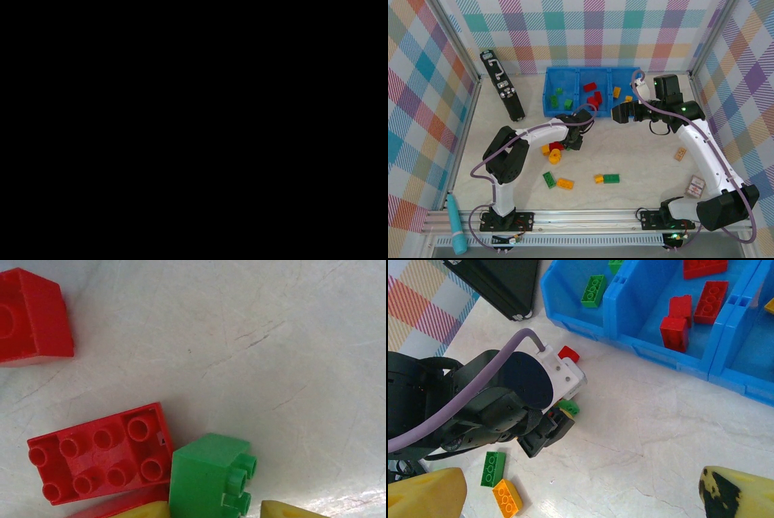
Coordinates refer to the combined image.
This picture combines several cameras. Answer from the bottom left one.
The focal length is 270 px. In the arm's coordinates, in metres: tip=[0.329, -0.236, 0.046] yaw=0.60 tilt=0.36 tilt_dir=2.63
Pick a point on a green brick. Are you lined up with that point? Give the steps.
Green brick: pixel (203, 495)
Going straight down, the gripper lands at: (214, 515)
Offset right in the picture ≈ -0.003 m
Offset up in the picture ≈ 0.009 m
Picture right, in the arm's axes = (cos(yaw), sin(yaw)) = (cos(0.60), sin(0.60)) = (0.825, 0.565)
Picture up, in the arm's axes = (-sin(yaw), cos(yaw)) = (-0.565, 0.825)
Move = offset right * picture right + offset up * picture up = -0.003 * (0.825, 0.565) + 0.009 * (-0.565, 0.825) = (-0.008, 0.006) m
Target = tip + move = (0.329, -0.236) + (-0.008, 0.006) = (0.321, -0.230) m
Distance to move = sqrt((-0.008)^2 + 0.006^2) = 0.010 m
Lined up (within 0.02 m)? 0.010 < 0.02, so yes
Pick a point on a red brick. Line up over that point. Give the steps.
Red brick: pixel (101, 460)
Going straight down, the gripper lands at: (214, 515)
Offset right in the picture ≈ -0.049 m
Offset up in the picture ≈ 0.014 m
Picture right, in the arm's axes = (cos(yaw), sin(yaw)) = (cos(0.60), sin(0.60)) = (0.825, 0.565)
Picture up, in the arm's axes = (-sin(yaw), cos(yaw)) = (-0.565, 0.825)
Move = offset right * picture right + offset up * picture up = -0.049 * (0.825, 0.565) + 0.014 * (-0.565, 0.825) = (-0.048, -0.016) m
Target = tip + move = (0.329, -0.236) + (-0.048, -0.016) = (0.281, -0.252) m
Distance to move = sqrt((-0.048)^2 + (-0.016)^2) = 0.051 m
Lined up before the move (within 0.02 m)? 0.051 >= 0.02, so no
